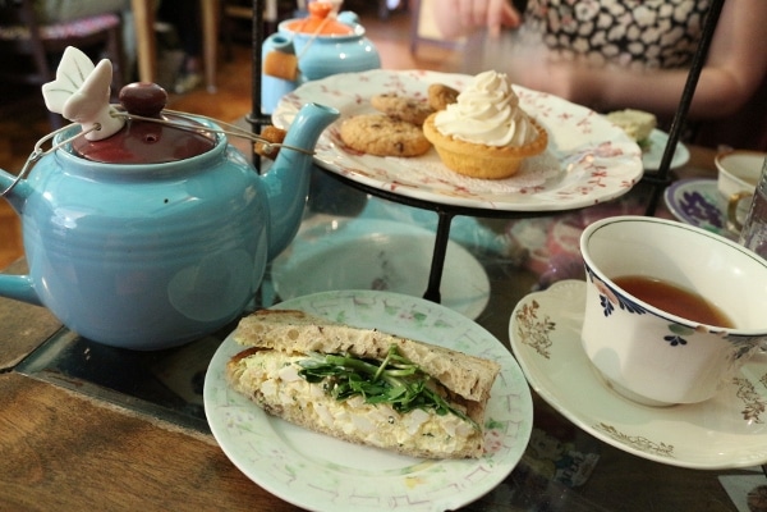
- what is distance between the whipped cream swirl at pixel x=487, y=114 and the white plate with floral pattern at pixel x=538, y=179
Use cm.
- 5.3 cm
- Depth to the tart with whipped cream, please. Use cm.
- 54.5 cm
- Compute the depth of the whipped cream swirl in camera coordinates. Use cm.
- 55.1 cm
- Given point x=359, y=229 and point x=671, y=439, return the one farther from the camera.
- Point x=359, y=229
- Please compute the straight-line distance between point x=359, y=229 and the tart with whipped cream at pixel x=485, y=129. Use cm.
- 11.2 cm
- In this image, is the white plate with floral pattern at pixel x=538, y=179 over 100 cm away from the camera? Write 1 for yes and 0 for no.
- 0
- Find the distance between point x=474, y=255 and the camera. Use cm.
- 58.0 cm
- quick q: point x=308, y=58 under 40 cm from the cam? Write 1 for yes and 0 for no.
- 0
